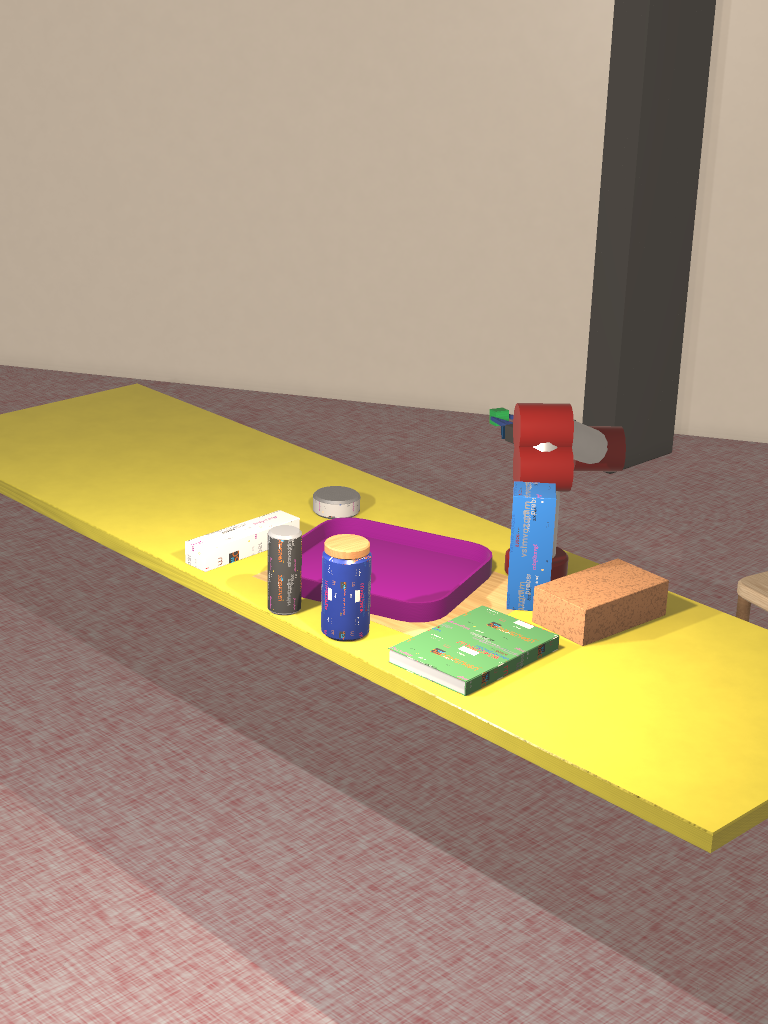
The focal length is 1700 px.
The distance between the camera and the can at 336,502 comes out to 3.02 m.
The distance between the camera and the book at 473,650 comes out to 2.50 m.
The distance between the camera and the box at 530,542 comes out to 2.65 m.
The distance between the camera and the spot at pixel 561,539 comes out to 4.92 m.
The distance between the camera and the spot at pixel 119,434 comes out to 3.43 m.
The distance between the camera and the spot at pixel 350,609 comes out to 2.54 m.
